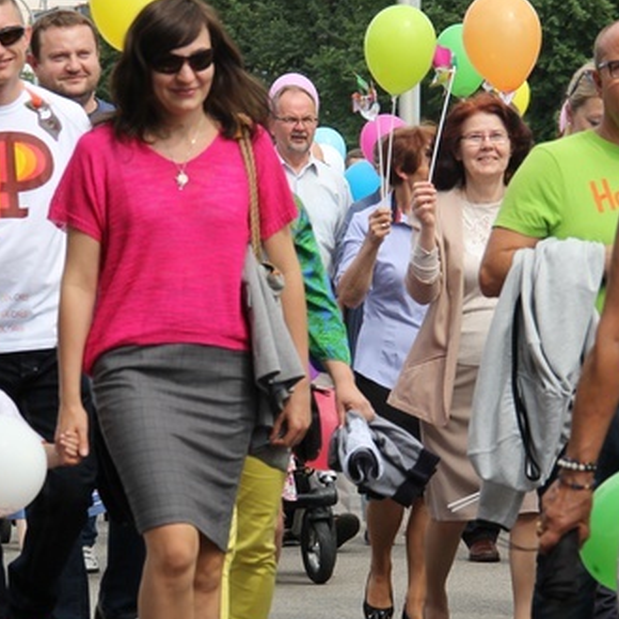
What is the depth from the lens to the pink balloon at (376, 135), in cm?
1452.3
